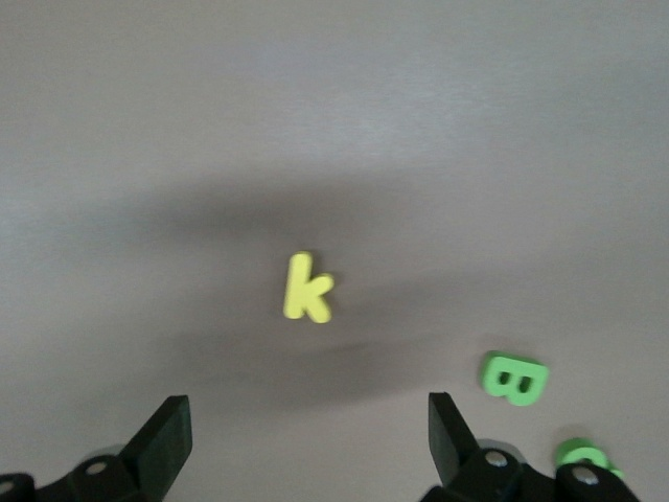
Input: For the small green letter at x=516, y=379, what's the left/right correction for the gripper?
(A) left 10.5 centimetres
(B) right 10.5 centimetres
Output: B
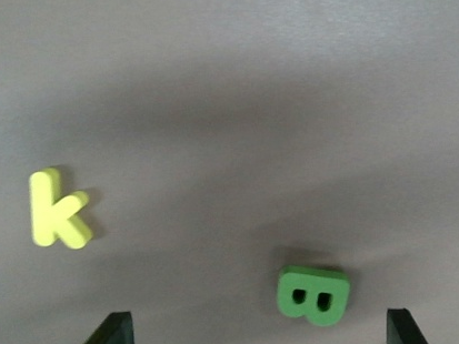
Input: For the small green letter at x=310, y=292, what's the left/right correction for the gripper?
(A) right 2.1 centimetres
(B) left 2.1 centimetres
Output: A
